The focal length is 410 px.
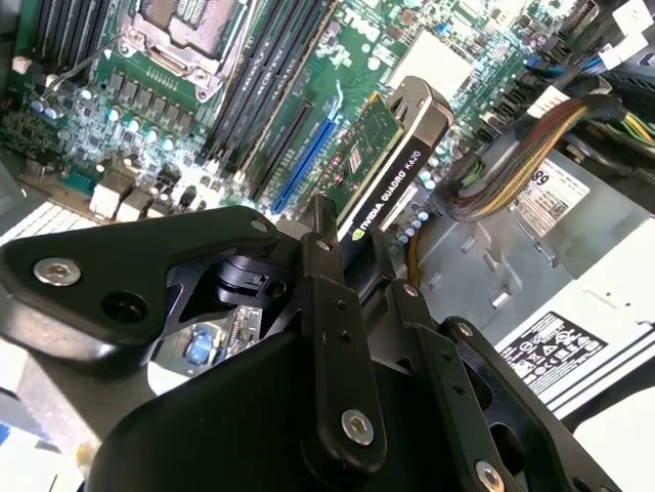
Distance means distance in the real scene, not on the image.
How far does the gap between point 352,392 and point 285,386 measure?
1.2 centimetres

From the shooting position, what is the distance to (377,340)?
0.113 metres

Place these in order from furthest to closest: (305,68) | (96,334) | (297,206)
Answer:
1. (297,206)
2. (305,68)
3. (96,334)

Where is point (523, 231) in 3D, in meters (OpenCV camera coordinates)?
(0.124, -0.009, 0.253)

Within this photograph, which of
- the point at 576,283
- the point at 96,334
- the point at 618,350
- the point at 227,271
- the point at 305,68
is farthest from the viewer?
the point at 305,68

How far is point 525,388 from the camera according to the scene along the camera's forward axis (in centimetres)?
10.2

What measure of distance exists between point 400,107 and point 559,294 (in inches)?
5.66

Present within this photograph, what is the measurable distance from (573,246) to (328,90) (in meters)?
0.189

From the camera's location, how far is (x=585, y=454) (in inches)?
3.39

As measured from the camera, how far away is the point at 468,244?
0.296 meters

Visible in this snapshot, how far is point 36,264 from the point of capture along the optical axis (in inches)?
2.50

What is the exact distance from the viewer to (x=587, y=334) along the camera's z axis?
22.7cm

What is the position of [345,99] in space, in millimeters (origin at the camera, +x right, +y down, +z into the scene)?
(14, -106, 296)

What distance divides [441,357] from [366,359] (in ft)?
0.071

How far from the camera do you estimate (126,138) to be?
0.305 meters

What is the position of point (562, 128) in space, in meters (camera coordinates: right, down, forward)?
(0.138, -0.068, 0.235)

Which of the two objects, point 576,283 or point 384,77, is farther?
point 384,77

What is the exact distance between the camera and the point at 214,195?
327mm

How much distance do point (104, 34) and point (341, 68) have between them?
0.161 m

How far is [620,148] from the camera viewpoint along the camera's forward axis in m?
0.262

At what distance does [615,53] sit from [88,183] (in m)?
0.370

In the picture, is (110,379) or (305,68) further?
(305,68)

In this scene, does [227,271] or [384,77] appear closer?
[227,271]
